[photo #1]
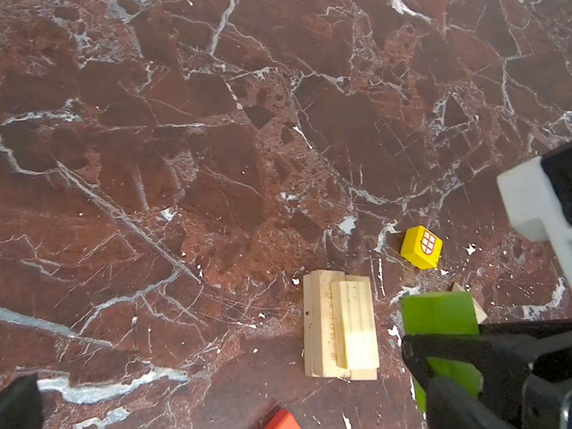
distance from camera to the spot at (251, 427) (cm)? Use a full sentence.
The range from the camera to the spot at (251, 427) is 30.1 centimeters.
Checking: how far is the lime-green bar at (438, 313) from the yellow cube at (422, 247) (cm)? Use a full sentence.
The direct distance between the lime-green bar at (438, 313) and the yellow cube at (422, 247) works out to 15.6 centimeters.
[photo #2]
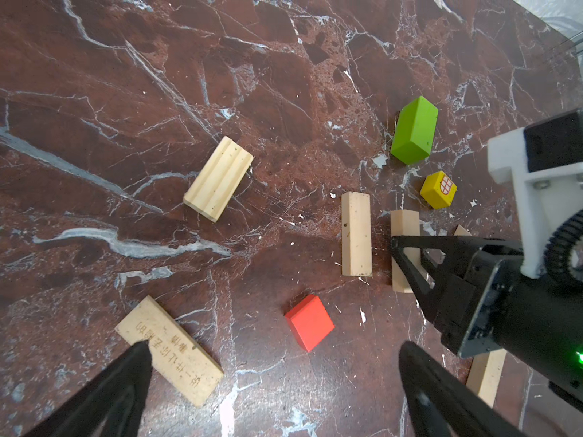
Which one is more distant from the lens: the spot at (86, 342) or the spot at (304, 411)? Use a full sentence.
Between the spot at (86, 342) and the spot at (304, 411), the greater distance from the camera belongs to the spot at (304, 411).
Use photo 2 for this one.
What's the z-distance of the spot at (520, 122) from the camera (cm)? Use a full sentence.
The range from the camera to the spot at (520, 122) is 42.8 centimeters.
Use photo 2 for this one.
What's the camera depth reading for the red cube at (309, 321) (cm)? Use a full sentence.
The red cube at (309, 321) has a depth from the camera of 20.3 centimeters.
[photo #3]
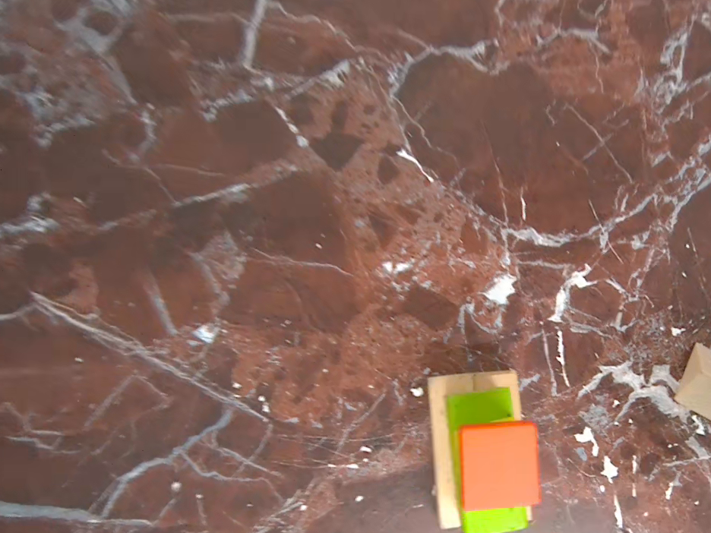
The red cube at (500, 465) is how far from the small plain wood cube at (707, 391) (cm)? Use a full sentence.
The straight-line distance between the small plain wood cube at (707, 391) and the red cube at (500, 465) is 17.8 centimeters.
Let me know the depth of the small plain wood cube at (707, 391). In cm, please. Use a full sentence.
The camera sees the small plain wood cube at (707, 391) at a depth of 27.0 centimeters.
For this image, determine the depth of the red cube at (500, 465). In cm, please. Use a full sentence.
In camera coordinates, the red cube at (500, 465) has a depth of 18.9 centimeters.
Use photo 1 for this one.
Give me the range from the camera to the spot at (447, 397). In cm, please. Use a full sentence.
The spot at (447, 397) lies at roughly 9.4 centimeters from the camera.
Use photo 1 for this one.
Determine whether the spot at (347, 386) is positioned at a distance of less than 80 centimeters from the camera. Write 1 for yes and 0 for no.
1
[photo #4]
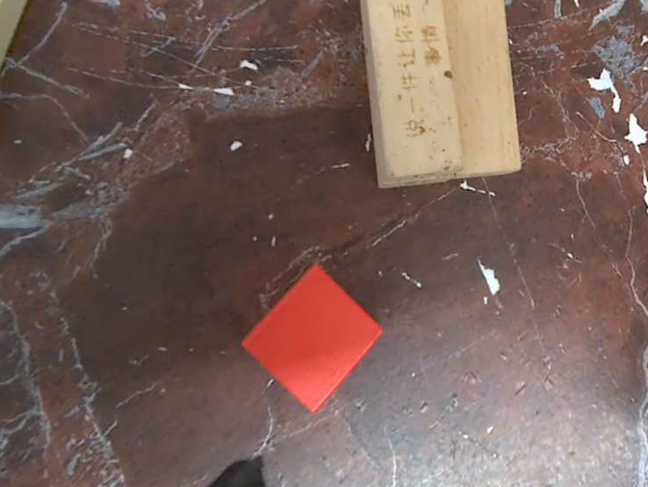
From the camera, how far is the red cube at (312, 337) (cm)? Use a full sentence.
The depth of the red cube at (312, 337) is 19.7 centimeters.
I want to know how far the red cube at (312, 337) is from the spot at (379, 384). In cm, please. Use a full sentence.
Taking depth into account, the red cube at (312, 337) and the spot at (379, 384) are 3.3 centimeters apart.
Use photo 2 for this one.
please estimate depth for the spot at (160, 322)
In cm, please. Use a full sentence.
The photo places the spot at (160, 322) at a depth of 16.0 centimeters.
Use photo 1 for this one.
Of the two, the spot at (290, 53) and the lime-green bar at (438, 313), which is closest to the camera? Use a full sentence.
Of the spot at (290, 53) and the lime-green bar at (438, 313), the lower depth value goes to the lime-green bar at (438, 313).
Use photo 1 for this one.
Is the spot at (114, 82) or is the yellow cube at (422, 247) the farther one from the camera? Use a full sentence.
Of the spot at (114, 82) and the yellow cube at (422, 247), the more distant from the viewpoint is the yellow cube at (422, 247).
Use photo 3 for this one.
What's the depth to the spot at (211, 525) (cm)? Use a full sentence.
The spot at (211, 525) sits 30.1 centimeters from the camera.
